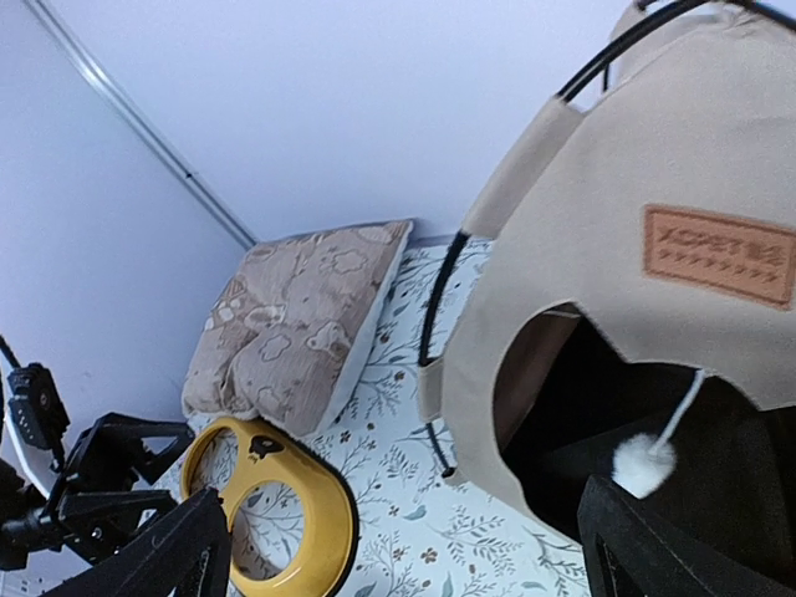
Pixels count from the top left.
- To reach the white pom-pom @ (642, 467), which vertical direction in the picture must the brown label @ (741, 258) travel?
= down
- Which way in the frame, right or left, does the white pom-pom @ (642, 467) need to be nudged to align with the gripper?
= left
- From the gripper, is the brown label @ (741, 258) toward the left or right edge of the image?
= right
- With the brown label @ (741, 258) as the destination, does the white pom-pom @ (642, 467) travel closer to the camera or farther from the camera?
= closer
